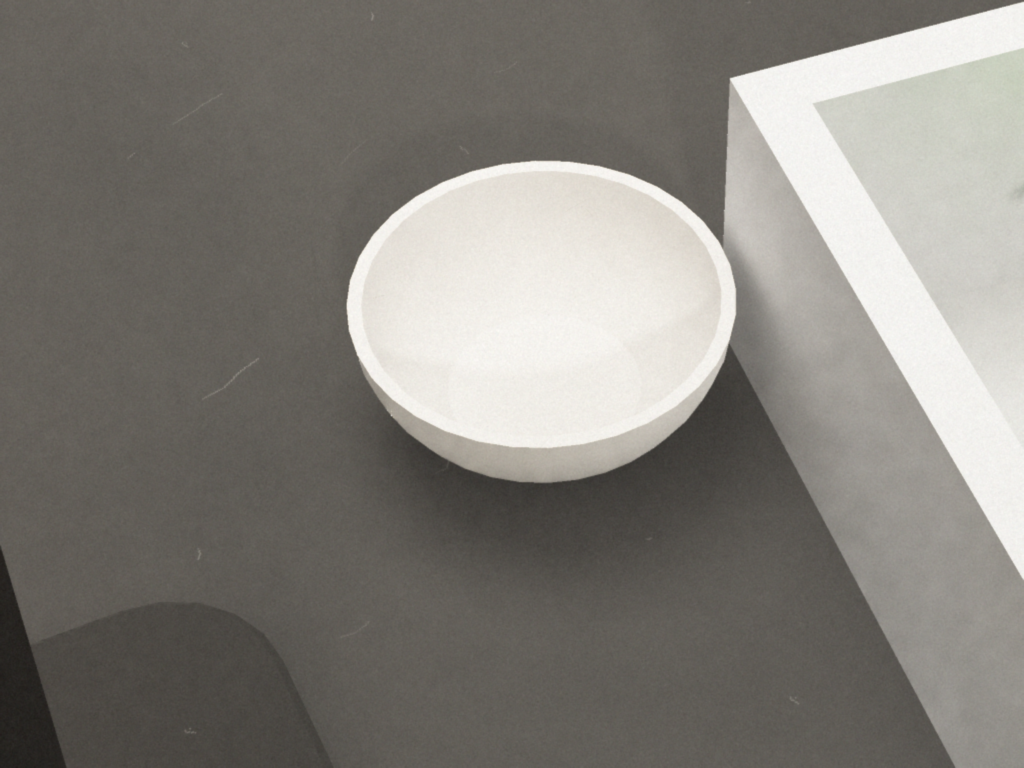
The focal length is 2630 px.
Say the depth of the bowl at 542,318. Give it in cm. Return JSON.
Answer: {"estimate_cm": 58.9}
Say the depth of the spot at pixel 730,451. Give it in cm. Return JSON.
Answer: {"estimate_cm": 56.8}
Say the depth of the spot at pixel 3,588. Give it in cm. Return JSON.
Answer: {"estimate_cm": 29.8}
Say the depth of the spot at pixel 368,367. Give it in cm. Return JSON.
Answer: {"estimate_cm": 54.3}
Say the depth of the spot at pixel 286,107. Give it in cm. Return JSON.
Answer: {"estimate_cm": 64.3}
Say the depth of the spot at pixel 1022,252. Give it in cm. Return JSON.
Answer: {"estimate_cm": 58.7}
Please tell me the depth of the spot at pixel 194,615 as seen from the camera. Give it in cm. Return JSON.
Answer: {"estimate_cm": 53.1}
please estimate depth for the spot at pixel 7,162
Give it in cm. Return JSON.
Answer: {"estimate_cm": 63.4}
